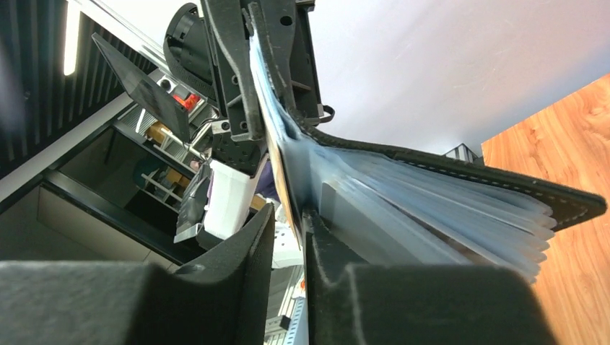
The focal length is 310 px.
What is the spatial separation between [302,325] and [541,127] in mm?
619

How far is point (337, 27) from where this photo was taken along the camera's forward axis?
0.56 meters

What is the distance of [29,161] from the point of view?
3.40m

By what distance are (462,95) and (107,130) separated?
4.70 m

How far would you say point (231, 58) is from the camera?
0.17 meters

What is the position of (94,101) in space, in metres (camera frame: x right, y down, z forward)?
(-2.686, -0.910, 3.898)

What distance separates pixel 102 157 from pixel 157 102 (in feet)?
13.78

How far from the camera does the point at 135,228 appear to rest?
3761 millimetres

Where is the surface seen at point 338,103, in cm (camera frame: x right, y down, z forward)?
(7.2, -14.8, 66.5)

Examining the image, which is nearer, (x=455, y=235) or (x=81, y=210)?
(x=455, y=235)

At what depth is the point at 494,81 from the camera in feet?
1.79

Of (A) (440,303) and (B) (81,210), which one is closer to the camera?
(A) (440,303)

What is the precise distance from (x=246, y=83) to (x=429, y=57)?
498mm

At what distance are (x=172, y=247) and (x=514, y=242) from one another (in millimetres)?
4274

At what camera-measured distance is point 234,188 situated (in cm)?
39.5

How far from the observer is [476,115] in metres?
0.60

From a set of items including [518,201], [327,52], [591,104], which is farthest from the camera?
[327,52]

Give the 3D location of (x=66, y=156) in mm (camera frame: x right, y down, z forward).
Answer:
(-2880, -196, 3672)

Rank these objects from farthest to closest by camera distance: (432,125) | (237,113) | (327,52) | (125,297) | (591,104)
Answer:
(432,125)
(327,52)
(591,104)
(237,113)
(125,297)

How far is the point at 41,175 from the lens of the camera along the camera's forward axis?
3452 mm

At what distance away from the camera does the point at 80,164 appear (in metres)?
3.95

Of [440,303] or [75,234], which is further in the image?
[75,234]

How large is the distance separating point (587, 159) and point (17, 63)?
359.5 centimetres
